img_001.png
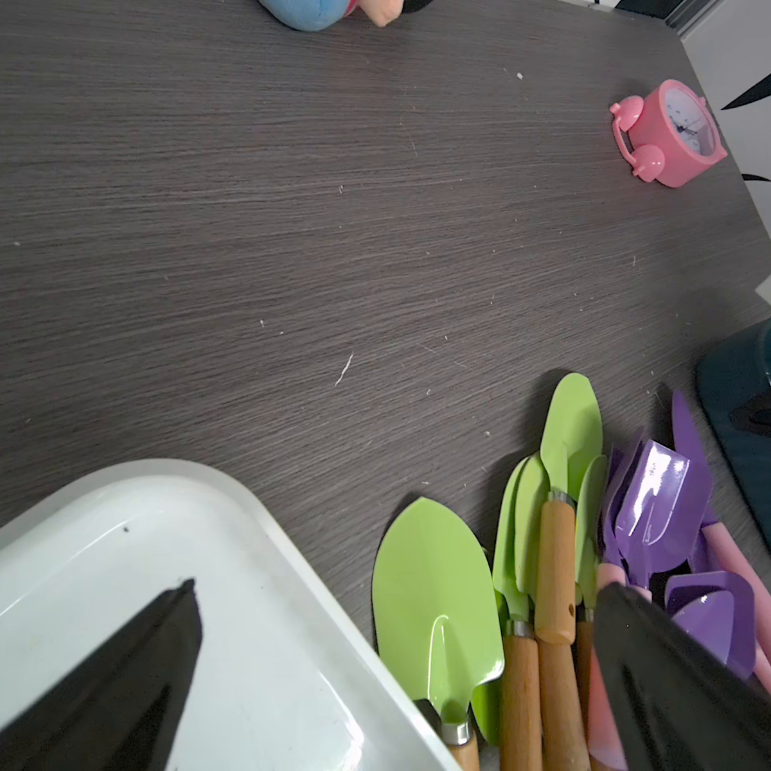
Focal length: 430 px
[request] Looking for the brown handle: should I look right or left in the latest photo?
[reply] Right
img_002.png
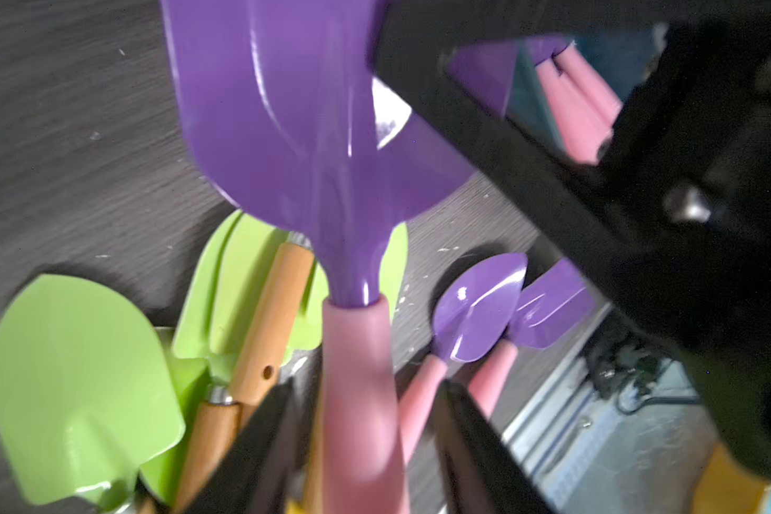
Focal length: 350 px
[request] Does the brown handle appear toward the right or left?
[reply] Left
